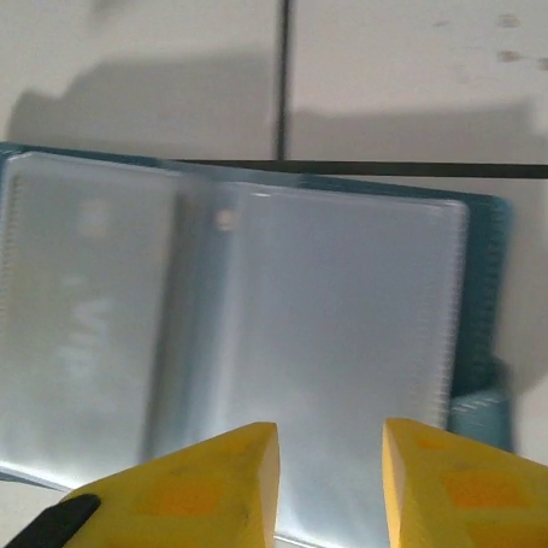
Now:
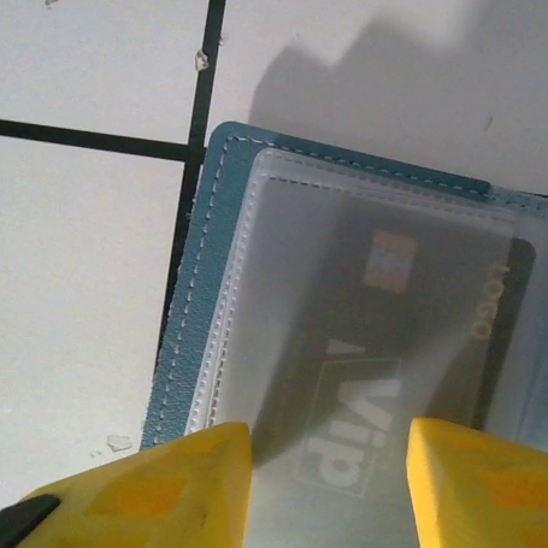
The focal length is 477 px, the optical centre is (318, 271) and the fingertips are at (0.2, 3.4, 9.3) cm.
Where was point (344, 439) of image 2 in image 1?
[80, 345]
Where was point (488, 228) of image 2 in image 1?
[160, 187]
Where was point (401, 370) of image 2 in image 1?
[110, 292]
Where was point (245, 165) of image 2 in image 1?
out of view
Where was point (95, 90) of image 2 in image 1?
out of view
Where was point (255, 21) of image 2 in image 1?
[7, 68]
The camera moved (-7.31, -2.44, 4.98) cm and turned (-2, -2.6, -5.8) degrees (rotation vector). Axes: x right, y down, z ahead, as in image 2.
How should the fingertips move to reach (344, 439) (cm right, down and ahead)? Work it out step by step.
Match in image 1: (80, 345)
Lens distortion: small
Corrected for the turn = (80, 345) rotated by (2, 2.6, 5.8) degrees = (102, 304)
Shift in x = 102 - 344 = -242 px
Pixels from centre = 102 - 318 = -216 px
Depth = (focal length * move right - pixels from centre * move ahead) / shift = (477 * (-7.31) - (-216) * 4.98) / (-242) = (-3486.87 - (-1075.68)) / (-242) = -2411.19 / (-242) = 10.0 cm
Right of the camera = (x - centre x) * depth / focal length = (344 - 318) * 10.0 / 477 = 0.5 cm
Down from the camera = (y - centre y) * depth / focal length = (439 - 271) * 10.0 / 477 = 3.5 cm
From the fingertips = (right, down, depth) - fingertips = (0.5, 3.5, 10.0) - (0.2, 3.4, 9.3) = (0.3, 0.1, 0.7) cm
Between the fingers? maybe
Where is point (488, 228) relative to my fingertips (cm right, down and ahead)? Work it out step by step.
Match in image 1: (160, 187)
Lens distortion: small
Corrected for the turn = (160, 187) rotated by (2, 2.6, 5.8) degrees = (193, 157)
Shift in x = 193 - 488 = -295 px
Pixels from centre = 193 - 318 = -125 px
Depth = (focal length * move right - pixels from centre * move ahead) / shift = (477 * (-7.31) - (-125) * 4.98) / (-295) = (-3486.87 - (-622.5)) / (-295) = -2864.37 / (-295) = 9.7 cm
Right of the camera = (x - centre x) * depth / focal length = (488 - 318) * 9.7 / 477 = 3.5 cm
Down from the camera = (y - centre y) * depth / focal length = (228 - 271) * 9.7 / 477 = -0.9 cm
From the fingertips = (right, down, depth) - fingertips = (3.5, -0.9, 9.7) - (0.2, 3.4, 9.3) = (3.3, -4.3, 0.4) cm
Between the fingers? no
